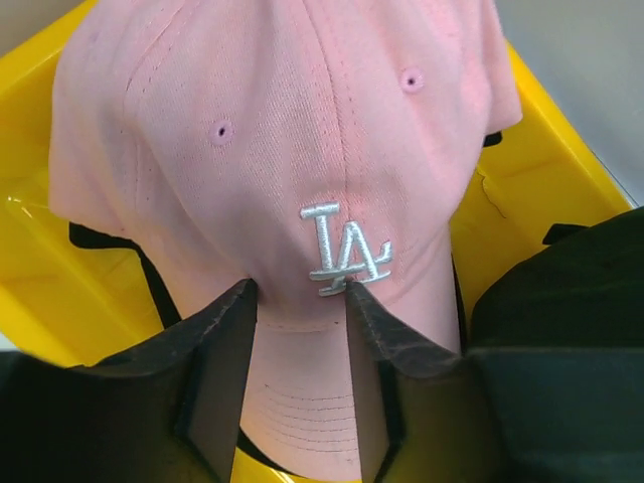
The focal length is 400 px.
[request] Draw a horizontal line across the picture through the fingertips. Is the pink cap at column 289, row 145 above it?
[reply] yep
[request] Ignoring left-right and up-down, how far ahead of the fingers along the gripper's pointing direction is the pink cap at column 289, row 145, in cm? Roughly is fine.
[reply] about 2 cm
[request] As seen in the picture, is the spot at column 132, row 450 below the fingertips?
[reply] yep
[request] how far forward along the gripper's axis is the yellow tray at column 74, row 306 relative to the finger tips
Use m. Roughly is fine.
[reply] about 0.01 m
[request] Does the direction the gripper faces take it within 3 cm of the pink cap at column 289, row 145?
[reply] nope
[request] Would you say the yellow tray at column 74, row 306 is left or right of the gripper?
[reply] left
